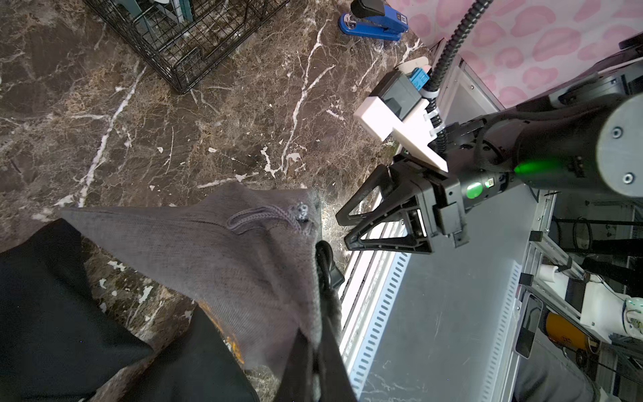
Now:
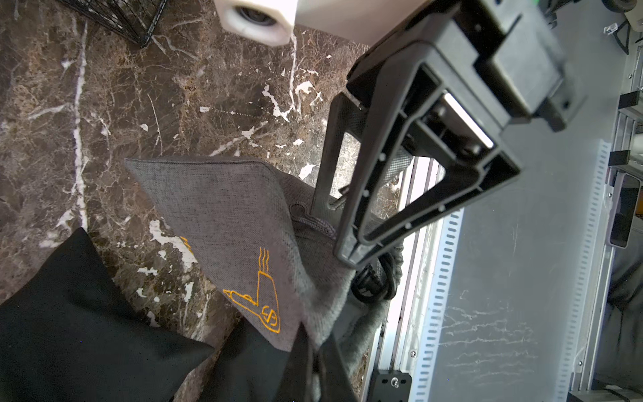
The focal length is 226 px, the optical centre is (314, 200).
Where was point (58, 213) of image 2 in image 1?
[61, 195]
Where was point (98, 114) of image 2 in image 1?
[128, 129]
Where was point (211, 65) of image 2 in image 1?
[227, 121]
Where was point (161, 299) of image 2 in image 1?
[118, 294]
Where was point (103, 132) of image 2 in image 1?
[126, 143]
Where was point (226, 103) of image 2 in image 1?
[230, 150]
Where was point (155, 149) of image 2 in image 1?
[162, 168]
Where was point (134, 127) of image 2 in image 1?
[152, 147]
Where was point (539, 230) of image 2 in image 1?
[459, 322]
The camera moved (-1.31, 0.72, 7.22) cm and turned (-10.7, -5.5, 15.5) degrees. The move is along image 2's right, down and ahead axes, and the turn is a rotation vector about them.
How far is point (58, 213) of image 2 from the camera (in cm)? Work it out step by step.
Same point in image 1: (61, 195)
Lens distortion: small
Corrected for the turn = (61, 195) rotated by (10.7, 5.5, -15.5) degrees = (108, 214)
Parallax in x = 108 − 58 = 50 px
Pixels from centre = 108 − 314 = -206 px
Depth = (focal length × move right − pixels from centre × move ahead) / parallax = (226 × (-1.31) − (-206) × 7.22) / 50 = (-296.06 − (-1487.32)) / 50 = 1191.26 / 50 = 23.8 cm
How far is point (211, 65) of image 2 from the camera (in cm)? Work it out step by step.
Same point in image 1: (227, 121)
Lens distortion: small, but non-square pixels can throw off triangulation
Depth ≈ 27.6 cm
